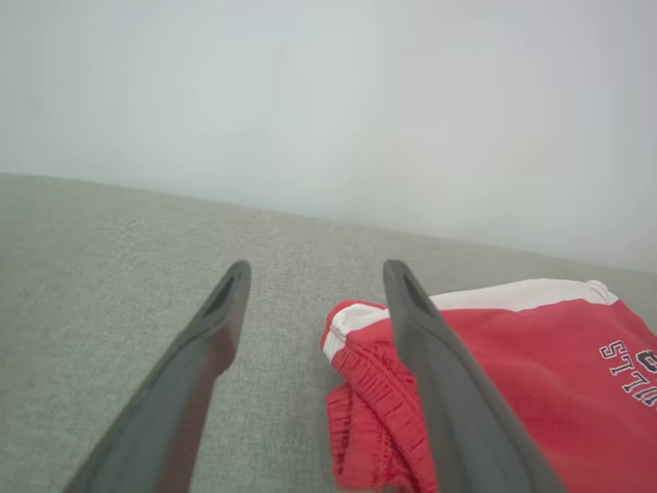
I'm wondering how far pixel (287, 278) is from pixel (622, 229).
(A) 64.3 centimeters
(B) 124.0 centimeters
A
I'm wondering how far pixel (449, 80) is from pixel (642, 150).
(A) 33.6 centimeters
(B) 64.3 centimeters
A
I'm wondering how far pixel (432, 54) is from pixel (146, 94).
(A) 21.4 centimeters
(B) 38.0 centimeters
B
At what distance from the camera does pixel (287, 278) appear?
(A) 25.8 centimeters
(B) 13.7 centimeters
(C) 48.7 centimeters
A
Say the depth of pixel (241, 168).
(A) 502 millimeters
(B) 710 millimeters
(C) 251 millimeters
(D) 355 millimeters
A
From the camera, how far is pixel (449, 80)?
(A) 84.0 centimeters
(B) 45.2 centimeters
B
